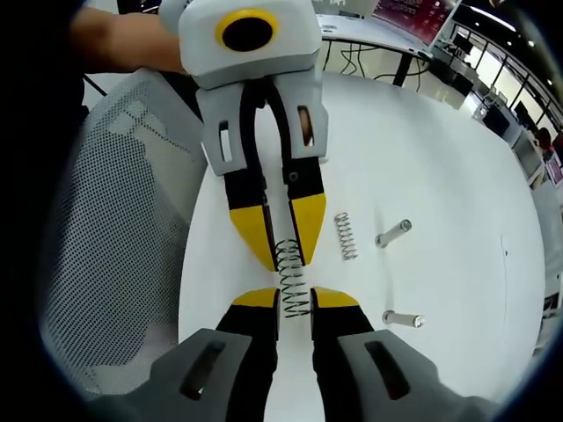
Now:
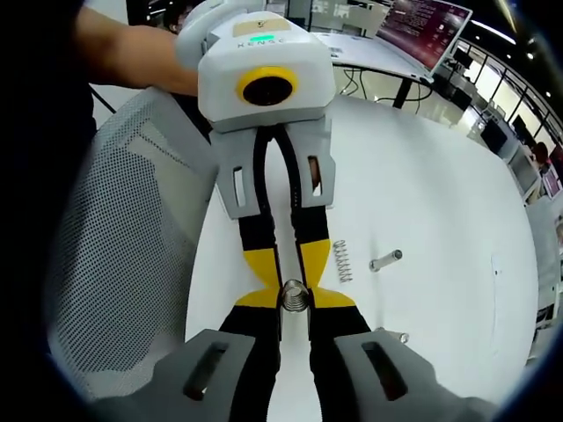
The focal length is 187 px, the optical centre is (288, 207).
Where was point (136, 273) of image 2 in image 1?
[127, 257]
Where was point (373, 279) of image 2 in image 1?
[380, 255]
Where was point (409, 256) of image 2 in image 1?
[416, 230]
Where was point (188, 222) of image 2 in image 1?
[182, 203]
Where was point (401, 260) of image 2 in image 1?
[409, 233]
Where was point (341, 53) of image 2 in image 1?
[336, 29]
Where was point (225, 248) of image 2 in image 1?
[218, 226]
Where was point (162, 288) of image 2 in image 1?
[154, 273]
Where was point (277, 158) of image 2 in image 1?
[273, 133]
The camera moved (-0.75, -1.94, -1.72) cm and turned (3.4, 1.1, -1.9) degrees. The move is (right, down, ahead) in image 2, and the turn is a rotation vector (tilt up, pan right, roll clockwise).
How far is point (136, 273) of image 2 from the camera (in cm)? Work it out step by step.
Same point in image 1: (127, 257)
Lens distortion: too large to triangulate
Depth ≈ 15.6 cm
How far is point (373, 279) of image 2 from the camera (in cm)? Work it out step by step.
Same point in image 1: (380, 255)
Lens distortion: too large to triangulate
Depth ≈ 20.6 cm
